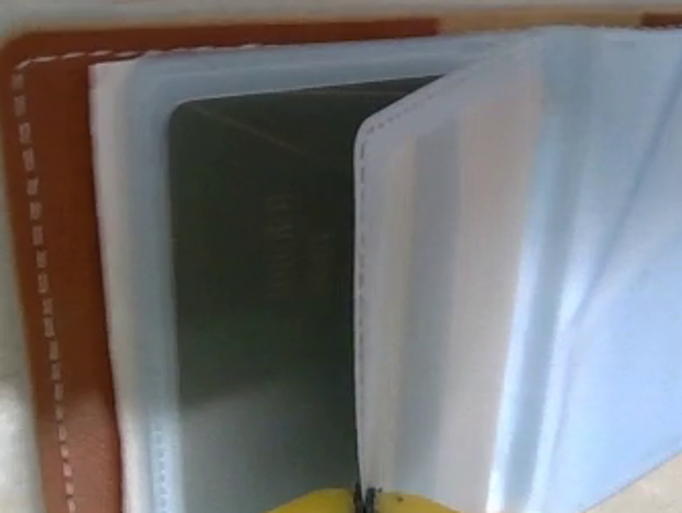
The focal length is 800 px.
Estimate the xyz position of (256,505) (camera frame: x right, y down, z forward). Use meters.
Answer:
(-0.013, 0.040, 0.129)

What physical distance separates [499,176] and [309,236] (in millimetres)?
35

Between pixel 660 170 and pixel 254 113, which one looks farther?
pixel 660 170

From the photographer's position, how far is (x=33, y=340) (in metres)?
0.10

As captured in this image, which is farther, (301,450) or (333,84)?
(301,450)

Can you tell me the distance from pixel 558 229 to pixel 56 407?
0.09 metres

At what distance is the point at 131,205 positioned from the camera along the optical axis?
10.1 centimetres

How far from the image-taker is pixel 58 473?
0.11 m

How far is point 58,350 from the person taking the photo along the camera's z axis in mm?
104

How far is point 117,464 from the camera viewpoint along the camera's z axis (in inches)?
4.52

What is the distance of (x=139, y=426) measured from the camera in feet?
0.37

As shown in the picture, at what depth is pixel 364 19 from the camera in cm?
10.9

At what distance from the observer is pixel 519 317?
144 millimetres

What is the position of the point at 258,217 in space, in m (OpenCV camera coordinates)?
(-0.011, -0.005, 0.110)

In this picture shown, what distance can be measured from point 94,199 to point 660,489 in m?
0.17

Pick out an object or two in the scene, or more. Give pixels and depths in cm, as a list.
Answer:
- pale blue sleeve page (578, 274): 14.6 cm
- grey credit card (256, 315): 11.6 cm

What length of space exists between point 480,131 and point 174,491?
72 millimetres
